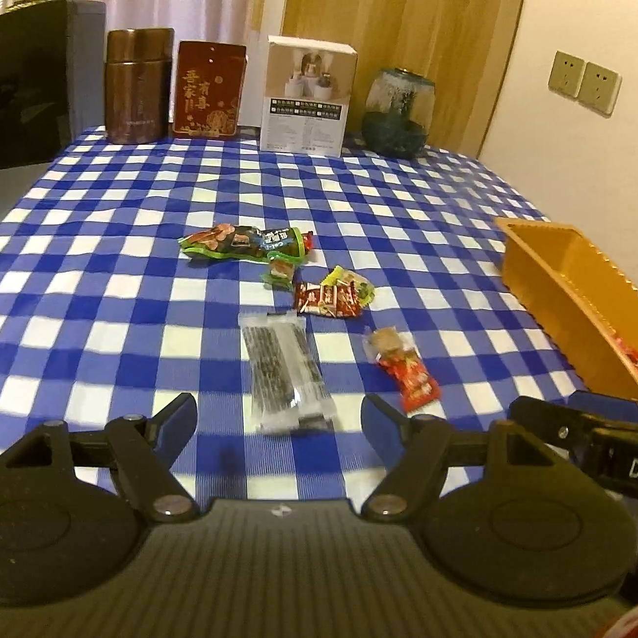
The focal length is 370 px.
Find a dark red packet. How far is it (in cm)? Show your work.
Location: (327, 300)
Endpoints: (294, 300), (357, 300)
Apparent size = 357 - 294 = 63 px
Actual size ≈ 5.0 cm
Depth = focal length · actual size / apparent size = 370 · 5.0 / 63 = 29.4 cm
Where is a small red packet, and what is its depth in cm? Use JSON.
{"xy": [408, 376], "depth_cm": 23.3}
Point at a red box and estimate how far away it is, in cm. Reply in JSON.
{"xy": [209, 89], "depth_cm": 48.1}
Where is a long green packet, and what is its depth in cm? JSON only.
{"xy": [241, 242], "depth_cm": 31.1}
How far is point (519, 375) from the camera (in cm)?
25.6
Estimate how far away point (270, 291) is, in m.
0.29
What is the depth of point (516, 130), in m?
0.58
